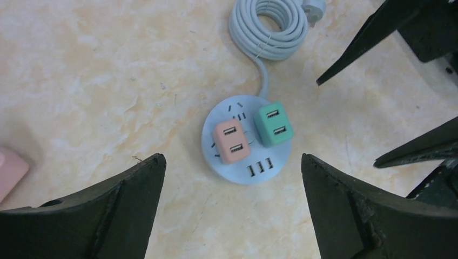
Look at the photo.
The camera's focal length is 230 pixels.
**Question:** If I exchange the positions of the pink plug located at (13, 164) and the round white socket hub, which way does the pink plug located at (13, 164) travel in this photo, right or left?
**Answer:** right

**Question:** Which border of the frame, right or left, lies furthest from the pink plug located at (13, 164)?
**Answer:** right

